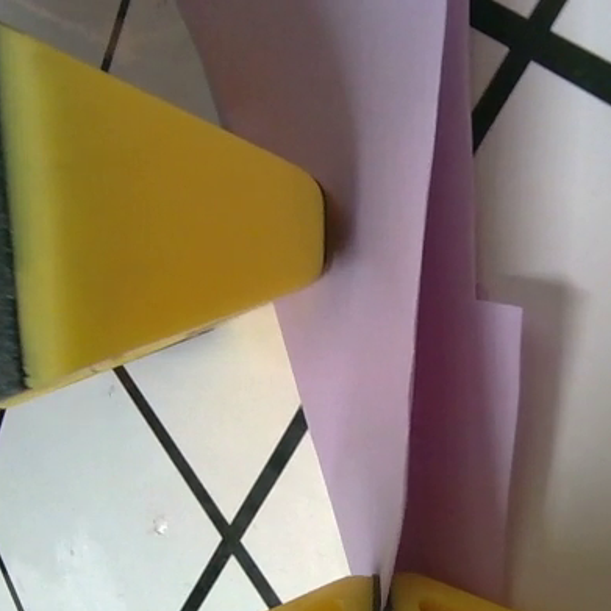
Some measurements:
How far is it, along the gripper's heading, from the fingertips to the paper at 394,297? About 0.018 m
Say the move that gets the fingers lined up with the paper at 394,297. 0.001 m right and 0.043 m up
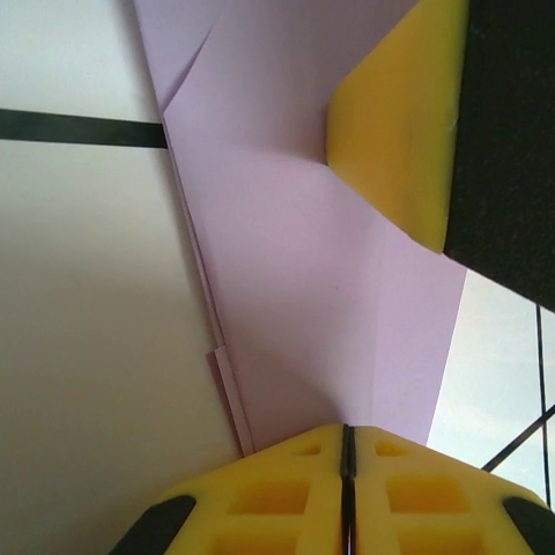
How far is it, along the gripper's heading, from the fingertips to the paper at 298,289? About 0.015 m
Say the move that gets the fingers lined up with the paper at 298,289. 0.010 m left and 0.029 m up
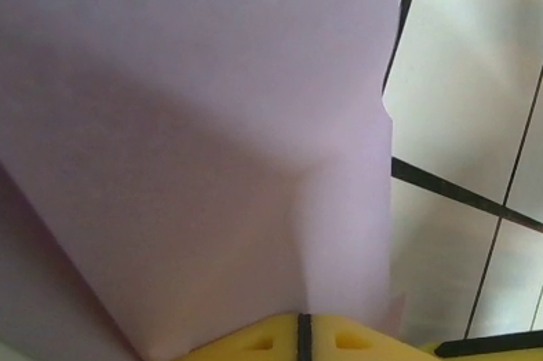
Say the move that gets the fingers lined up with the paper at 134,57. 0.020 m left and 0.054 m up
